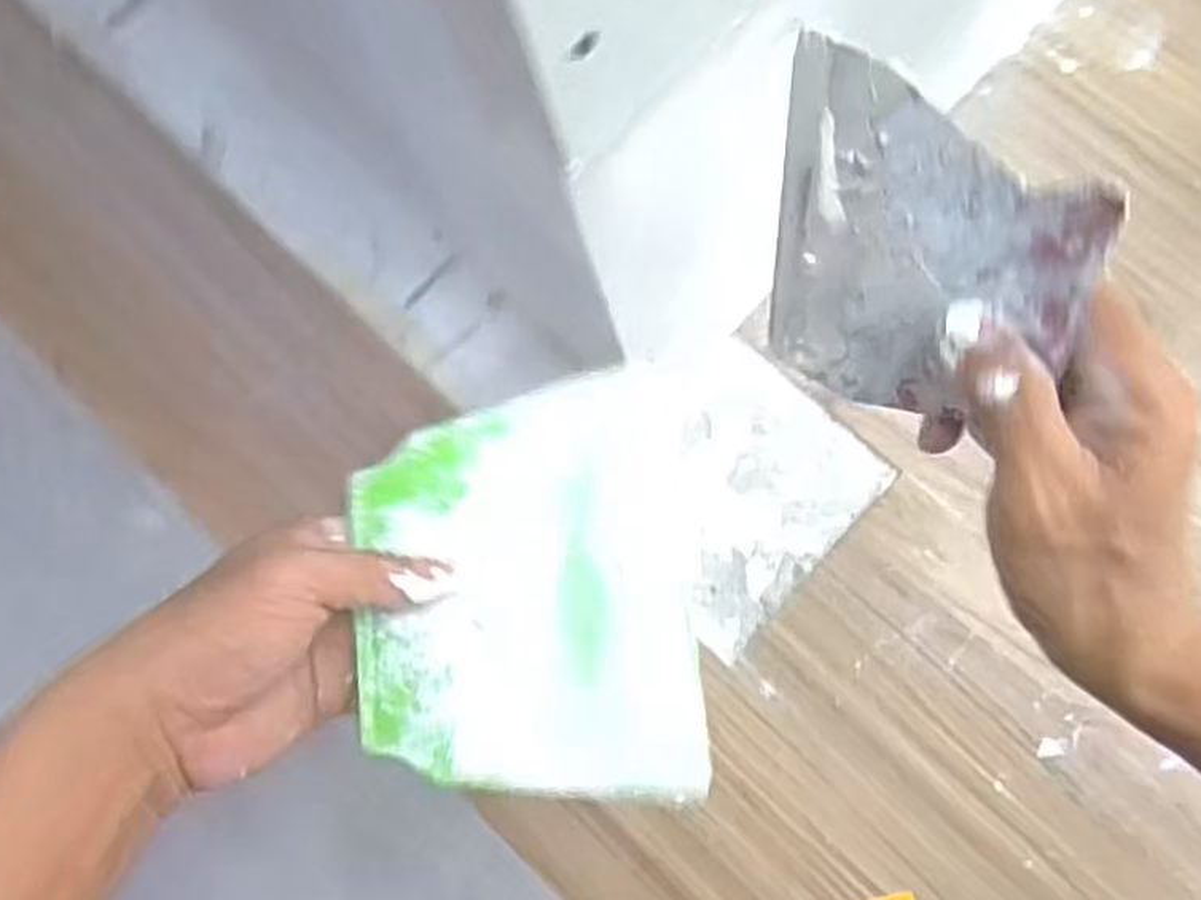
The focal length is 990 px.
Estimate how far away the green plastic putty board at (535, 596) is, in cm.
39.8
